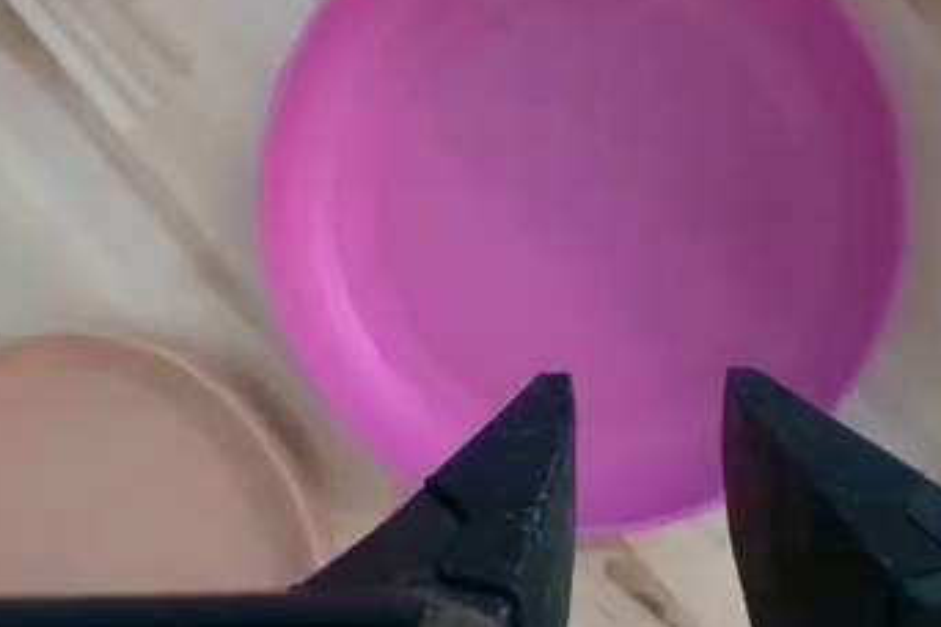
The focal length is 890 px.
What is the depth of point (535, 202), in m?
0.29
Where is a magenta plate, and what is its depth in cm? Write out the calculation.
Position in the image: (579, 174)
Endpoints: (277, 92), (895, 291)
Apparent size = sqrt((895 - 277)^2 + (291 - 92)^2) = 649 px
Physical size ≈ 19.7 cm
Depth = focal length * physical size / apparent size = 890 * 19.7 / 649 = 27.0 cm
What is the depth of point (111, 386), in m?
0.33
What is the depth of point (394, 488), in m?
0.31
